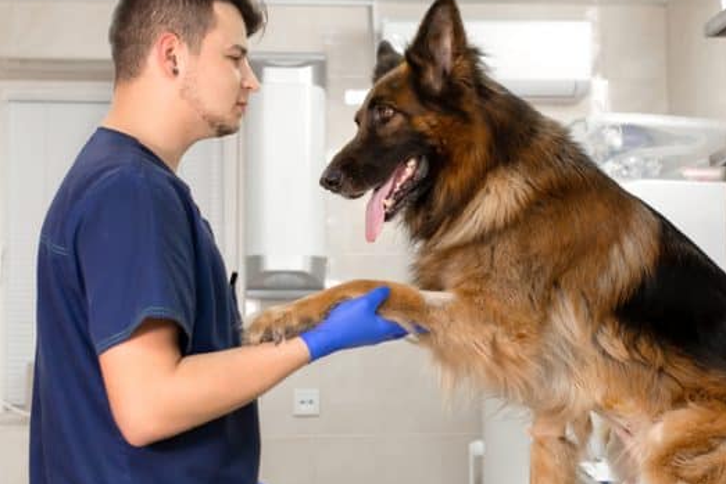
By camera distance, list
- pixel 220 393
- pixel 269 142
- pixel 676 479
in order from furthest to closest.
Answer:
pixel 269 142
pixel 676 479
pixel 220 393

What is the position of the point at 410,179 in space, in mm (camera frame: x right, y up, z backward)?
(95, 125, -1919)

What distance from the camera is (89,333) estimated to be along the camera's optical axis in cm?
147

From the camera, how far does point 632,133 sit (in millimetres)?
3516

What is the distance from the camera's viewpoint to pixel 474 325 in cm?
171

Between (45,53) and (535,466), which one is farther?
(45,53)

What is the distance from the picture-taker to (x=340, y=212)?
14.0 feet

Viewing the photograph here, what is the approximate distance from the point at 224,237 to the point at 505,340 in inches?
108

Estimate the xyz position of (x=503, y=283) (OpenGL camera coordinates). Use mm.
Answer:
(259, -77, -1763)

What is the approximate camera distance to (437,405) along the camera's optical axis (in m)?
4.18

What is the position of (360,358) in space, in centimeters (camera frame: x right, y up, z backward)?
(-1, -51, -421)

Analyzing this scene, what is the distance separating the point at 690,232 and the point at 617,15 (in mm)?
1376

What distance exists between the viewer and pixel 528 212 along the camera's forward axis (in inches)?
72.0

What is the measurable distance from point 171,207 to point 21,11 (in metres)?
3.30

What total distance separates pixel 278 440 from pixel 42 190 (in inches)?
65.1

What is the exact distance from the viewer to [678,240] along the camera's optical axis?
189 cm

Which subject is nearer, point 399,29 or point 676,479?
point 676,479

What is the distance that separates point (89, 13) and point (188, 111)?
9.77 ft

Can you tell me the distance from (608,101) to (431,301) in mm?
2893

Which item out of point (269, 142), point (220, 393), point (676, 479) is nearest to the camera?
point (220, 393)

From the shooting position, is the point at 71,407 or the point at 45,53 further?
the point at 45,53

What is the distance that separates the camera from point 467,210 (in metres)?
1.87

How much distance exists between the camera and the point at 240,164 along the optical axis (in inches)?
170
